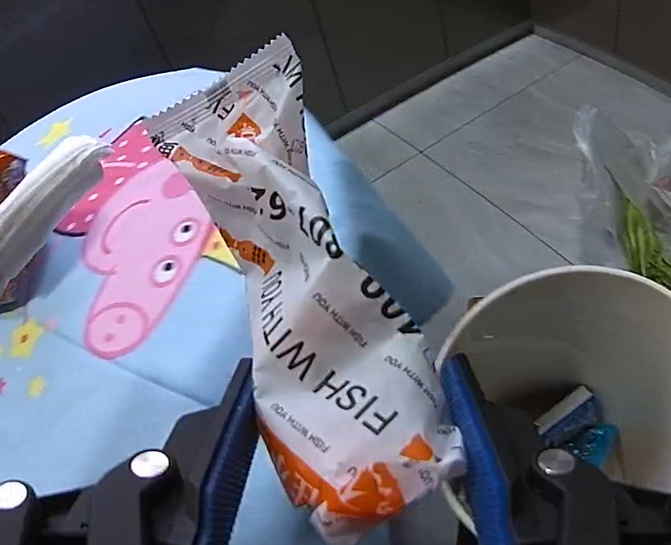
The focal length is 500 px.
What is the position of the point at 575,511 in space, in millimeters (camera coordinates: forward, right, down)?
(63, 36, 37)

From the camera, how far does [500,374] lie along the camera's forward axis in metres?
0.375

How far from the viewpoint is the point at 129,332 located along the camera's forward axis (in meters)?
0.244

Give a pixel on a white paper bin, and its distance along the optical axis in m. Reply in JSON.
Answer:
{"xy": [636, 321], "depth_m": 0.302}

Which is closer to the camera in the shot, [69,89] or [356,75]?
[69,89]

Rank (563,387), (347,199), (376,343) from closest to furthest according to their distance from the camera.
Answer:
(376,343) → (347,199) → (563,387)

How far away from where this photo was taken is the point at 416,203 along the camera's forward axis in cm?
102.8

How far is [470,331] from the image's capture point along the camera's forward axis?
1.006 ft

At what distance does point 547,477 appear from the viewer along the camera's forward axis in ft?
0.233

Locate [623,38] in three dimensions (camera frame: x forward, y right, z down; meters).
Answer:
(1.037, 0.761, -0.614)

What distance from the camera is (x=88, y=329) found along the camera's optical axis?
255 millimetres

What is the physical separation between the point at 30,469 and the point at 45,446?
1.6 cm

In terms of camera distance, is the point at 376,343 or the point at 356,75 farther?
the point at 356,75

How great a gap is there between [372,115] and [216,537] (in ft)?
4.109

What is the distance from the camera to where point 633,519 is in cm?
6.4

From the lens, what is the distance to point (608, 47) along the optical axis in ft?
3.612

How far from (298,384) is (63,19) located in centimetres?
90.8

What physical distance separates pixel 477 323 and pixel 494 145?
87.4 centimetres
